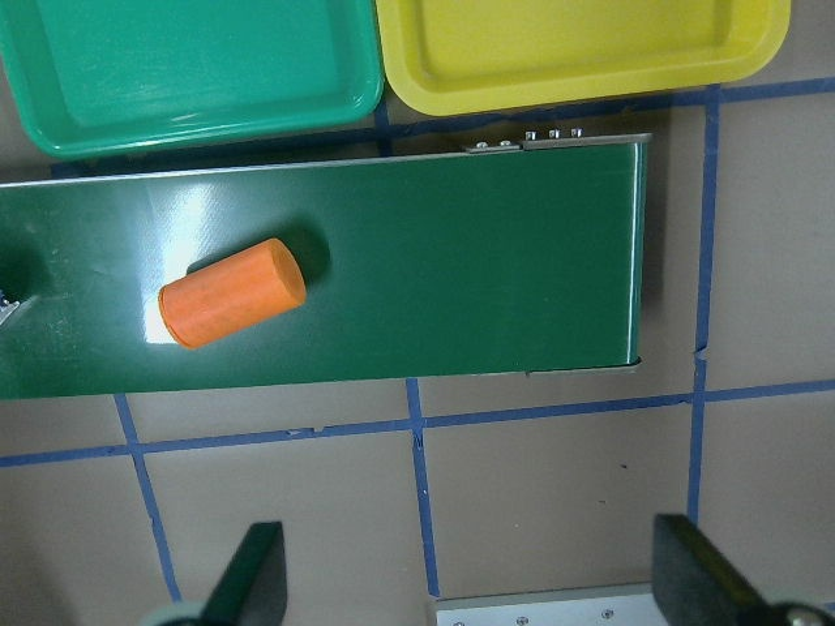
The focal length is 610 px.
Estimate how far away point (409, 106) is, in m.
0.433
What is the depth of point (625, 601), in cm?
57.0
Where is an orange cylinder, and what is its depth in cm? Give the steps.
Position in the image: (256, 283)
Opposite edges: (165, 321), (298, 267)
Size in pixels = √((298 - 165)² + (321 - 267)²) = 144 px
Actual size ≈ 9.0 cm
Distance = focal length × actual size / size in pixels = 610 × 9.0 / 144 = 38.1 cm
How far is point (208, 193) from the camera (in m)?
0.388
